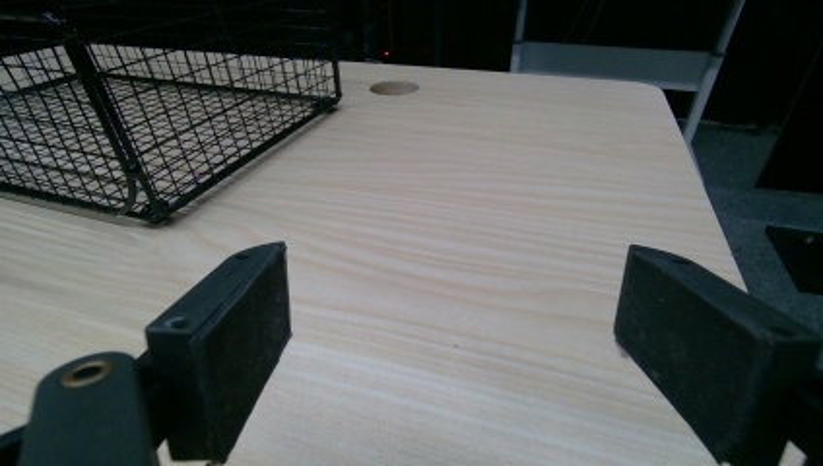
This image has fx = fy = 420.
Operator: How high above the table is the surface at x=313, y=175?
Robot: 0.0 cm
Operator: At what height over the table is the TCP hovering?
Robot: 6.1 cm
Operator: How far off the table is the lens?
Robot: 13.3 cm
